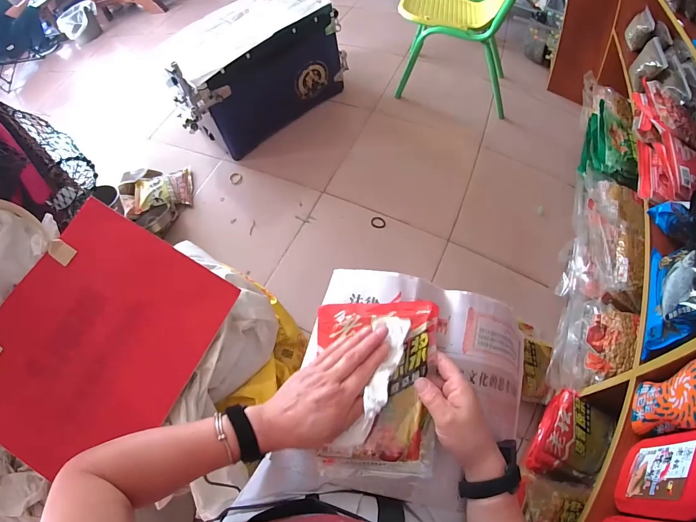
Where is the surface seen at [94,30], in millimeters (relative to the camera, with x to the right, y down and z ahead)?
(-1566, -1602, 1789)

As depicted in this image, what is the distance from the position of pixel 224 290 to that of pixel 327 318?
0.29 m

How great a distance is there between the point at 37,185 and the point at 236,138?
64.7 centimetres

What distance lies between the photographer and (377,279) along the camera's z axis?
0.49m

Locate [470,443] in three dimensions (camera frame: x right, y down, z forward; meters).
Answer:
(0.137, 0.183, 0.353)

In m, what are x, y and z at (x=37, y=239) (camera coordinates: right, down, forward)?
(-0.560, -0.044, 0.530)

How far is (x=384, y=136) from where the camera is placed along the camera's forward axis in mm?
1234

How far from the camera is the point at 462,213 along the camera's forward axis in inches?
42.56

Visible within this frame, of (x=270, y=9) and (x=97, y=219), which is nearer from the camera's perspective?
(x=97, y=219)

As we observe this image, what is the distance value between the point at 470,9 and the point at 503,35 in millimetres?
519

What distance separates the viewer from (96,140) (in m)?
1.36

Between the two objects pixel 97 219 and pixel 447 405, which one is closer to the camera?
pixel 447 405

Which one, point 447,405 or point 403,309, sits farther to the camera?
point 403,309

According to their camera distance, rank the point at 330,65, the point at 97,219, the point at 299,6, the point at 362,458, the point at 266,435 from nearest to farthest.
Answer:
the point at 266,435
the point at 362,458
the point at 97,219
the point at 299,6
the point at 330,65

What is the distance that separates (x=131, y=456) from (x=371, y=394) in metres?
0.26

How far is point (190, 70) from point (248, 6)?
0.36 metres

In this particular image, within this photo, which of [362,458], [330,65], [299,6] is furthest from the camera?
[330,65]

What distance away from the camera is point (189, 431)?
0.34 meters

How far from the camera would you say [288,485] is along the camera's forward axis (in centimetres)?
41.3

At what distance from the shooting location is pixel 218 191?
1.16 meters

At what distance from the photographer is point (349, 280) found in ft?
1.65

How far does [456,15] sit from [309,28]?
0.49 m

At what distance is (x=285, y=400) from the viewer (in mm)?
400
